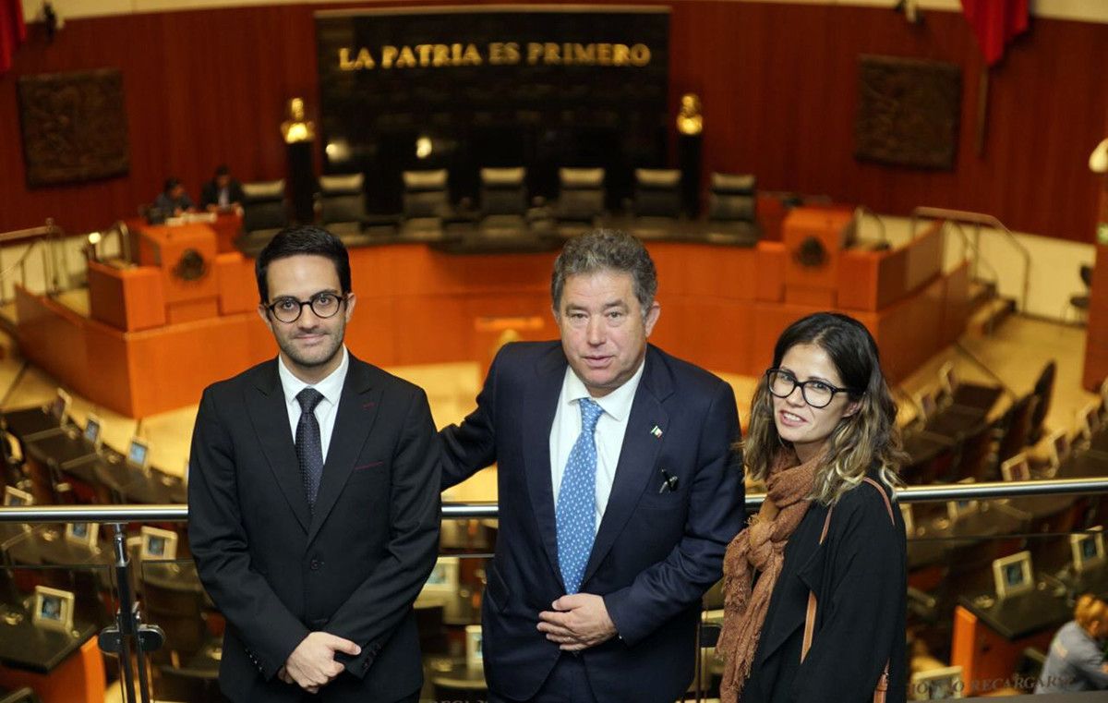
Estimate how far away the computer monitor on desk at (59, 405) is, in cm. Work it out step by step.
Edges: (60, 388), (60, 423)
True size ≈ 25.8 cm
Size in pixels = 423 − 388 = 35 px
Focal length ≈ 1390 px
Distance = focal length × true size ÷ size in pixels = 1390 × 25.8 ÷ 35 = 1024.6 cm
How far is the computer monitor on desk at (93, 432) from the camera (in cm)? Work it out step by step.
Edges: (95, 415), (92, 445)
True size ≈ 20.1 cm
Size in pixels = √((95 − 92)² + (445 − 415)²) = 30 px
Distance = focal length × true size ÷ size in pixels = 1390 × 20.1 ÷ 30 = 931.3 cm
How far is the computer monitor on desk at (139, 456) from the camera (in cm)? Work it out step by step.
Edges: (138, 438), (138, 468)
True size ≈ 19.2 cm
Size in pixels = 468 − 438 = 30 px
Distance = focal length × true size ÷ size in pixels = 1390 × 19.2 ÷ 30 = 889.6 cm
